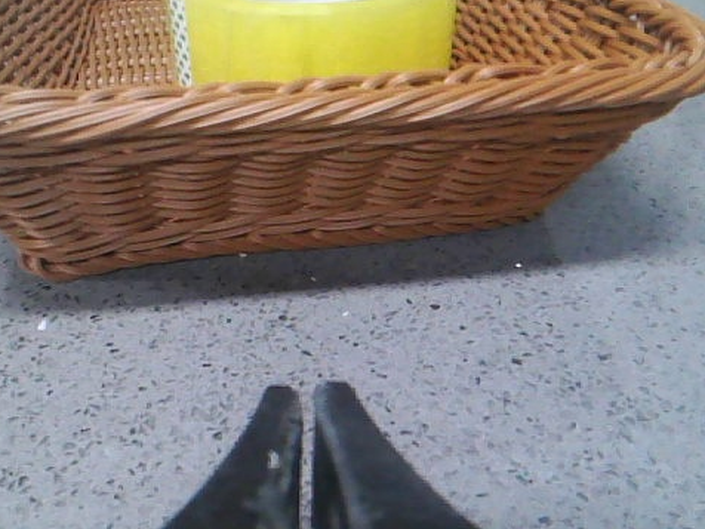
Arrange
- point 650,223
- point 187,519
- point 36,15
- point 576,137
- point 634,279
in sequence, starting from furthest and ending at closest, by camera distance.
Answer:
1. point 36,15
2. point 650,223
3. point 634,279
4. point 576,137
5. point 187,519

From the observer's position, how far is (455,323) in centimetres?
21.3

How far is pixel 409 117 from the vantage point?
18.0cm

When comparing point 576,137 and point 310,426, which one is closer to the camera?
point 310,426

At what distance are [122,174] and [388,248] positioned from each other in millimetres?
94

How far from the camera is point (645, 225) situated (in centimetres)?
25.9

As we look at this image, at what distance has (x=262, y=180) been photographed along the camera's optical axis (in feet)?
0.65

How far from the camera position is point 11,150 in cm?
16.6

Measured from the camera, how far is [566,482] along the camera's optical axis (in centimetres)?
16.8

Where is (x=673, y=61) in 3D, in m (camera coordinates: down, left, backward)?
(-0.054, -0.086, -0.204)

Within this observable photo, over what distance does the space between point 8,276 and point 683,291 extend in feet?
0.68

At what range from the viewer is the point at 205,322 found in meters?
0.21

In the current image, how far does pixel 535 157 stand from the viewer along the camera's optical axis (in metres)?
0.21

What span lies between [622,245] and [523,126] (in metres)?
0.07

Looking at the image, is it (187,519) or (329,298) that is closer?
(187,519)

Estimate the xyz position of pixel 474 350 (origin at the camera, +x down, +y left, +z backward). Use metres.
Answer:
(0.024, -0.033, -0.204)

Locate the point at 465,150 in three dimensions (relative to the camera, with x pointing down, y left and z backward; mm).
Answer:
(-31, -31, -203)

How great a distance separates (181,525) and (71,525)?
0.10 m

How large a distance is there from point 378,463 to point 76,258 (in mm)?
154

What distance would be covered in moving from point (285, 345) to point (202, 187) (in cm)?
4.9

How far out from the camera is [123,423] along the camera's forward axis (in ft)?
0.58

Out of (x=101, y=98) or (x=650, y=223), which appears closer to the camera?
(x=101, y=98)

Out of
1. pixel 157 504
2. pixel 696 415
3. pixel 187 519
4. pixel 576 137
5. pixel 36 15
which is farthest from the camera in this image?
pixel 36 15
